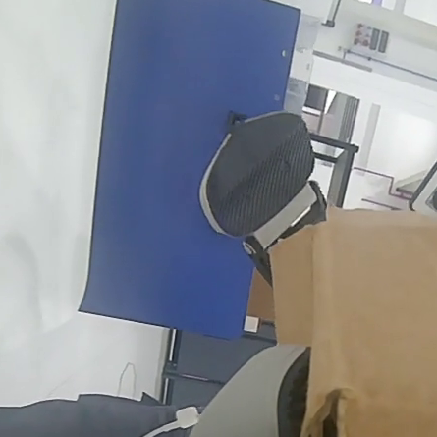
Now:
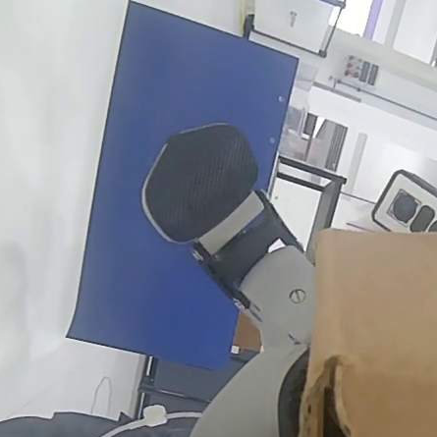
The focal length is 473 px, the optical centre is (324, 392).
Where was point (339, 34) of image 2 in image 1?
[346, 2]
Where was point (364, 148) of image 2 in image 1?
[378, 120]
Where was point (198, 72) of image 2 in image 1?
[198, 31]
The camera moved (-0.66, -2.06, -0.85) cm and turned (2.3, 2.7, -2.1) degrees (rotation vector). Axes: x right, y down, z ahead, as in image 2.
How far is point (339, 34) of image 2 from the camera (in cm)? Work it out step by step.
In image 1: (346, 2)
Lens distortion: too large to triangulate
Estimated depth ~ 494.7 cm
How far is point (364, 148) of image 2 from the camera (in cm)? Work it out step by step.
In image 1: (378, 120)
Lens distortion: too large to triangulate
Estimated depth ~ 630.2 cm
